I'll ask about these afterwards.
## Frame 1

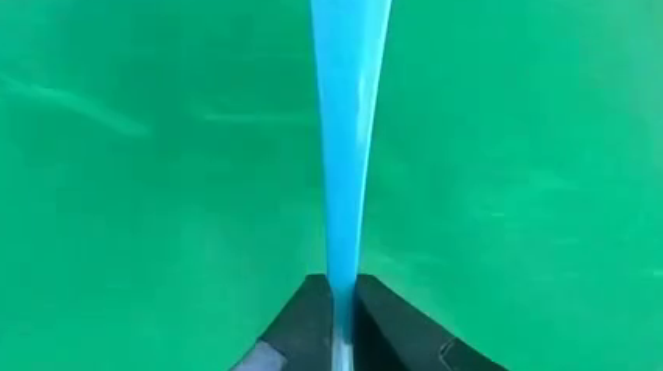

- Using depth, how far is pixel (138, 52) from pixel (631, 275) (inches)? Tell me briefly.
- distance from pixel (138, 52) to pixel (631, 275) is roughly 6.8 inches
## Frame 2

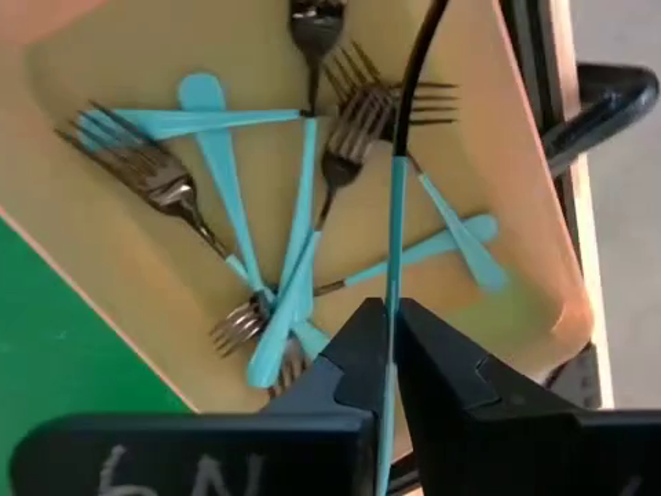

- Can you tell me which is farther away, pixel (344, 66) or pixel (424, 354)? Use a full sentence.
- Of the pair pixel (344, 66) and pixel (424, 354), the one farther out is pixel (344, 66).
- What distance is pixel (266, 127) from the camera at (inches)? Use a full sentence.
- The distance between the camera and pixel (266, 127) comes out to 8.8 inches.
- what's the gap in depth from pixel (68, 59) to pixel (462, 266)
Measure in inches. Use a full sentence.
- Relative to the camera, pixel (462, 266) is deeper than pixel (68, 59) by 3.0 inches.
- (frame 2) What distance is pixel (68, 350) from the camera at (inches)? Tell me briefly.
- Pixel (68, 350) lies at roughly 9.8 inches from the camera.
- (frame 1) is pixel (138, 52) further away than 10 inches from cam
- no
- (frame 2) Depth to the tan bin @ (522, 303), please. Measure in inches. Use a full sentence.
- The image puts the tan bin @ (522, 303) at a depth of 10.3 inches.
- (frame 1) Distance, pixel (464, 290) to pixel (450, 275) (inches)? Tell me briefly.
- Going straight from pixel (464, 290) to pixel (450, 275) covers 0.3 inches.
